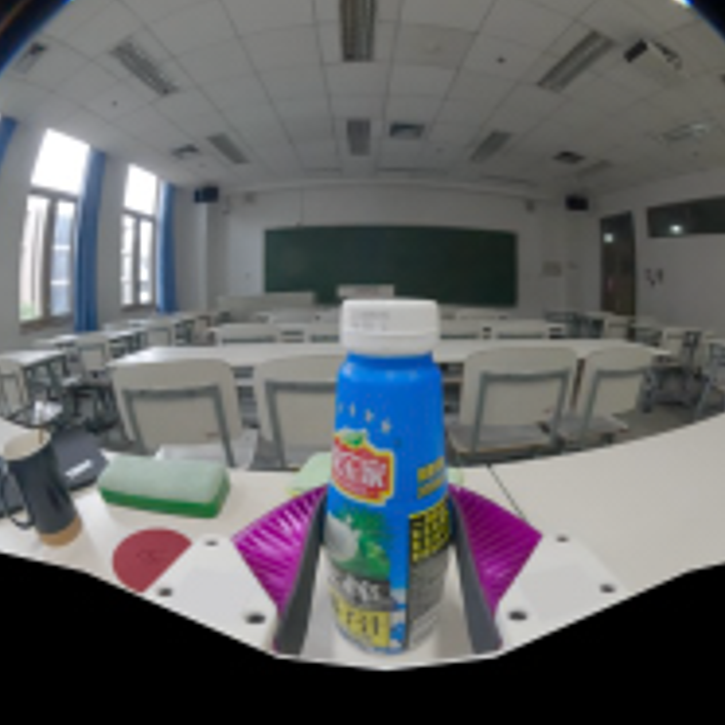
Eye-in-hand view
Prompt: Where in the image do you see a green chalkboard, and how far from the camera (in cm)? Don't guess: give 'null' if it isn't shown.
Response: (387, 267), 563 cm

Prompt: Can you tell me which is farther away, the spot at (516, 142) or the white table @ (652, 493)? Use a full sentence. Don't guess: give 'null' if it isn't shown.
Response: Of the two, the spot at (516, 142) and the white table @ (652, 493), the farther is the spot at (516, 142).

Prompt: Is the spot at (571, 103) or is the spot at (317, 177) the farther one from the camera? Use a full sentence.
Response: Seen from the camera, of the spot at (571, 103) and the spot at (317, 177) the further one is the spot at (317, 177).

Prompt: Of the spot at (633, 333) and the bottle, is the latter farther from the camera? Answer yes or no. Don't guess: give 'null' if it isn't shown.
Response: No

